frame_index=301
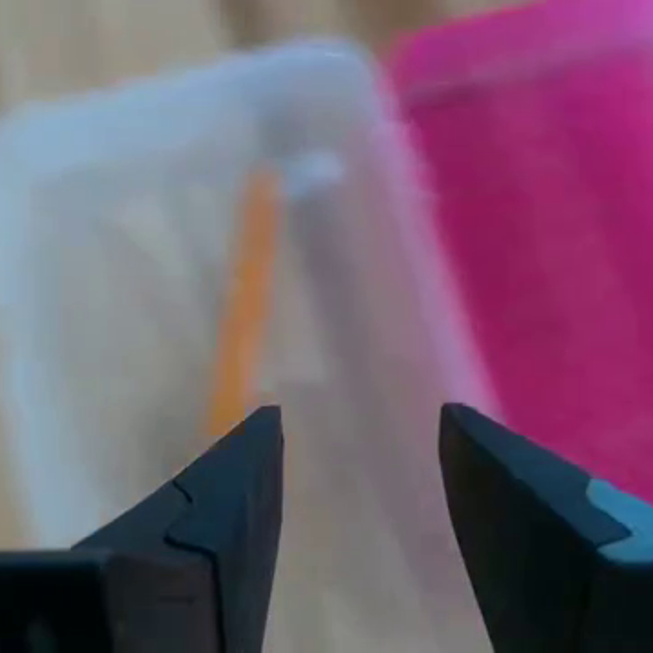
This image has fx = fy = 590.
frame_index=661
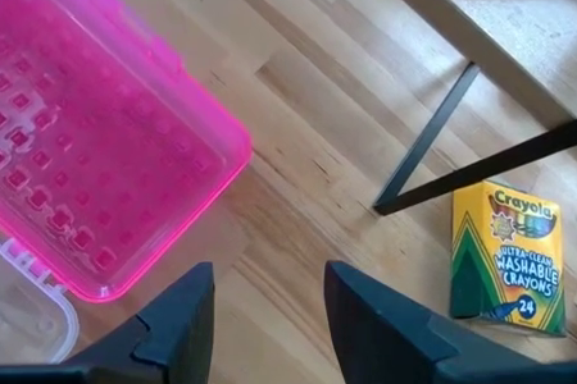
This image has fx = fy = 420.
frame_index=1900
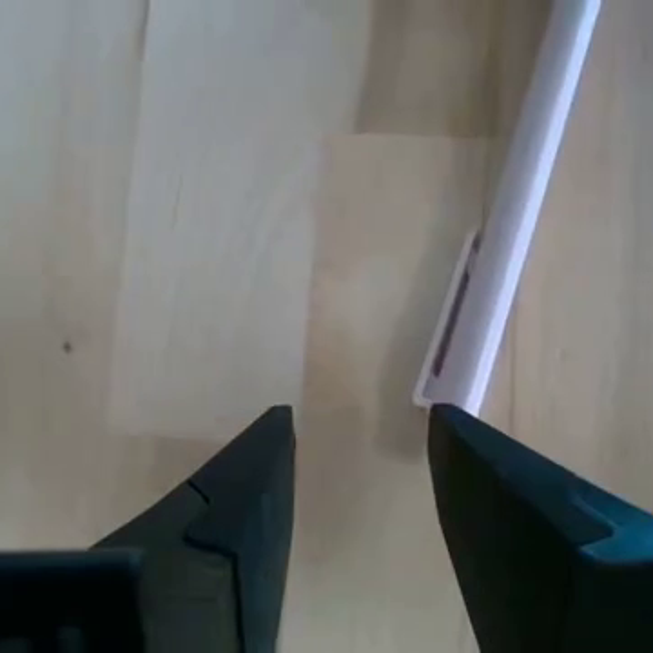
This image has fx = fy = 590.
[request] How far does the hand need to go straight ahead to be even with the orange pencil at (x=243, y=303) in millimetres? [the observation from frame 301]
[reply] 110 mm ahead.
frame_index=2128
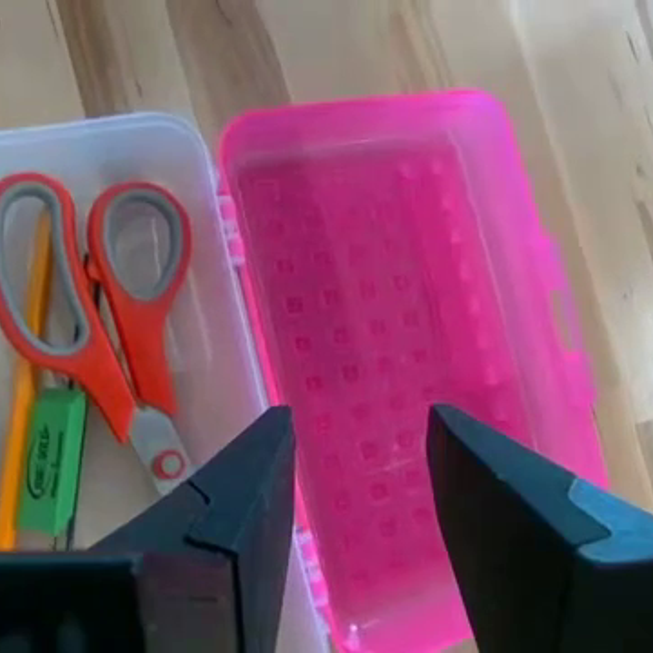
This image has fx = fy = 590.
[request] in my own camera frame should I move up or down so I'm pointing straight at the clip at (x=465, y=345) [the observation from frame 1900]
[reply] Up, toward the clip at (x=465, y=345).
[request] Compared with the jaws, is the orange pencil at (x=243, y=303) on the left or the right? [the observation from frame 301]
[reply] I'm going with left.
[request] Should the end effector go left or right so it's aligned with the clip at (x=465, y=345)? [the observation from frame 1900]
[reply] Confirmed: right.
